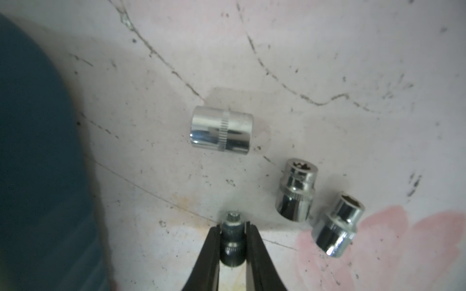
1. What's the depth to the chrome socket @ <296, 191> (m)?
approx. 0.078 metres
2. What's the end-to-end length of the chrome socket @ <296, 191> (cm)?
approx. 2.9 centimetres
